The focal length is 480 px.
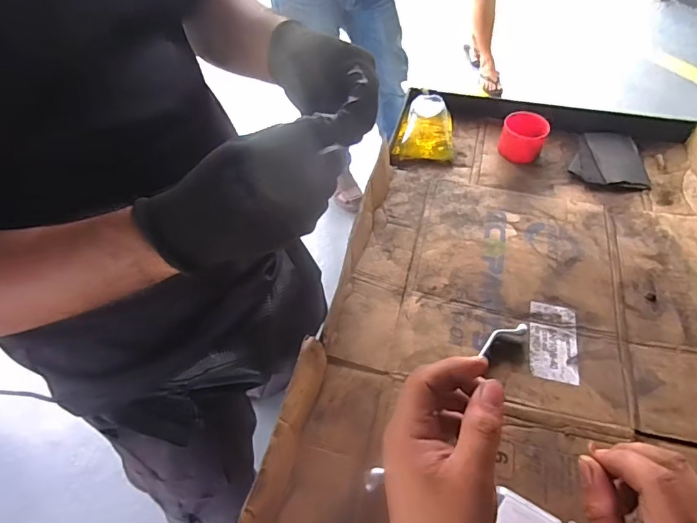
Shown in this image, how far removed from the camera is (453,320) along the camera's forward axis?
548 mm

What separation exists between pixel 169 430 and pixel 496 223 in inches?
19.35

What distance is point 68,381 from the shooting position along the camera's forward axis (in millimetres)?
525

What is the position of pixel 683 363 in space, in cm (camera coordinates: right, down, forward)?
(35.4, 10.8, 50.4)

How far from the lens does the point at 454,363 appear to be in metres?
0.310

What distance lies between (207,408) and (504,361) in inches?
14.21

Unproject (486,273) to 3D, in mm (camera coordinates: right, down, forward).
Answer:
(169, 15, 585)

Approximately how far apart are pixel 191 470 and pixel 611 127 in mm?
811

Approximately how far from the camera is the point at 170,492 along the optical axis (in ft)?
2.180

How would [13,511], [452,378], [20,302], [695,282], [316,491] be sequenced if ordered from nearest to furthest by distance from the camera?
[452,378] < [20,302] < [316,491] < [695,282] < [13,511]

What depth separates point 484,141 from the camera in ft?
2.503

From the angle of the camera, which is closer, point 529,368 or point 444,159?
point 529,368

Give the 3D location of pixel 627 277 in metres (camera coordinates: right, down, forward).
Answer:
(0.338, 0.019, 0.576)

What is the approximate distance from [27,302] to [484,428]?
0.329 metres

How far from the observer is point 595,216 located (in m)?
0.646

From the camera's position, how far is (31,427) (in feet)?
4.237

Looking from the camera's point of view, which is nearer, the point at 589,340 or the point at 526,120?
the point at 589,340

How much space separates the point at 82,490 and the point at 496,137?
1291 mm

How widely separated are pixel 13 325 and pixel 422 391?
0.999ft

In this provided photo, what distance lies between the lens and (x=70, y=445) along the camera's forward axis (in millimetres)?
1258

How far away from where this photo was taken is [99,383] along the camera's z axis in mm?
516

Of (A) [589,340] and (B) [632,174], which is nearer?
(A) [589,340]

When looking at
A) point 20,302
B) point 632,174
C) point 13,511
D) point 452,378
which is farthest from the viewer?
point 13,511
